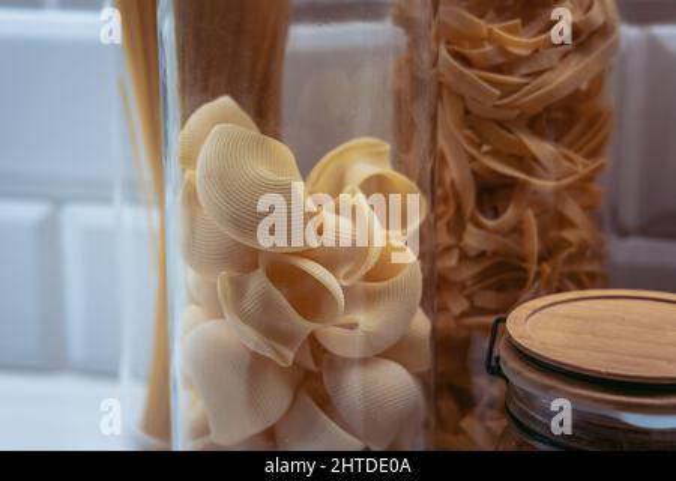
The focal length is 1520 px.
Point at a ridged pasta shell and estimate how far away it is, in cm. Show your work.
Position in the image: (235, 384)
Edges: (196, 329), (268, 427)
Apparent size = √((268 − 196)² + (427 − 329)²) = 122 px
Real size ≈ 4.5 cm
Depth = focal length × real size / apparent size = 1520 × 4.5 / 122 = 56.1 cm
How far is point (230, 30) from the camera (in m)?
0.577
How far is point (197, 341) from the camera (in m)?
0.572
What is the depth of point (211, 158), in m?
0.550
